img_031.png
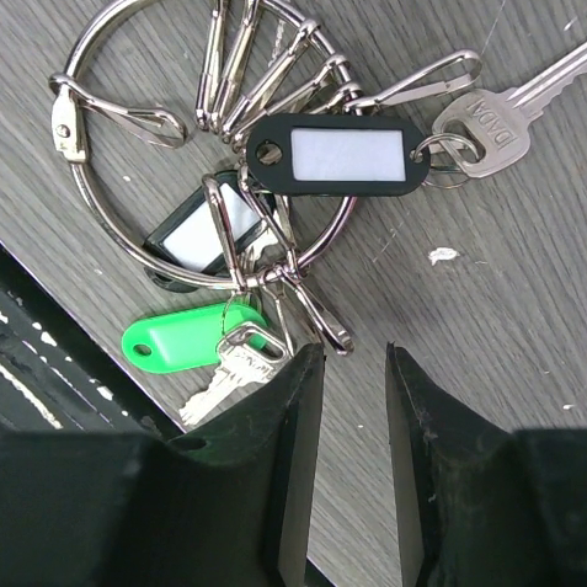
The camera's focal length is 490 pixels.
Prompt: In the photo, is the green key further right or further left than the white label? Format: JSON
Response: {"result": "left"}

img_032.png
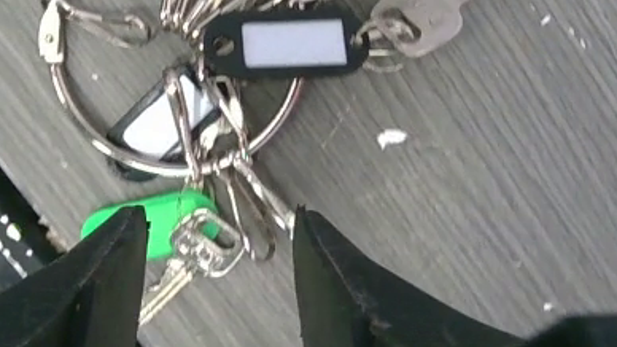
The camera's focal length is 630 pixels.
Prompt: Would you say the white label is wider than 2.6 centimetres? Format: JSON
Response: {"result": false}

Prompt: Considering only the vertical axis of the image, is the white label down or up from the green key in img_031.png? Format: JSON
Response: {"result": "up"}

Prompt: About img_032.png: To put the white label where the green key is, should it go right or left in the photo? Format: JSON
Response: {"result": "left"}

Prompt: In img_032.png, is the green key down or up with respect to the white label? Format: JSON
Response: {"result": "down"}

